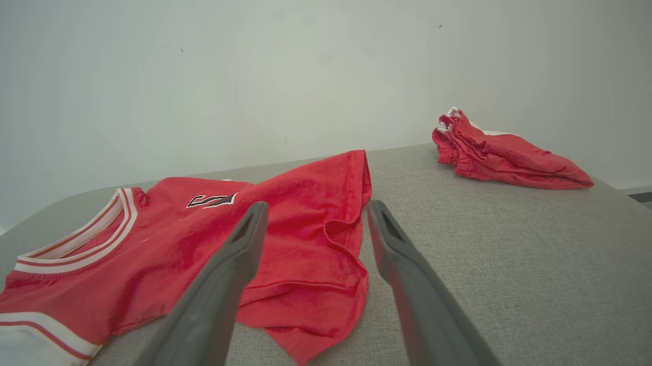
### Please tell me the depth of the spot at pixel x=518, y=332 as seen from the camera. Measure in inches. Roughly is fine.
About 7 in.

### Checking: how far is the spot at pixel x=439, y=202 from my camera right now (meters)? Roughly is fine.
About 0.30 m.

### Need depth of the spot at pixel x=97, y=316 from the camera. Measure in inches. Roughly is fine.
About 8 in.

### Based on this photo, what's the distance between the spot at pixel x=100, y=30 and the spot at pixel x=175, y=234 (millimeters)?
About 639 mm.

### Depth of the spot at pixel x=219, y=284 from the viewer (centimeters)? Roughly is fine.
About 7 cm.

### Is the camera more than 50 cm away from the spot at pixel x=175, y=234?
No.

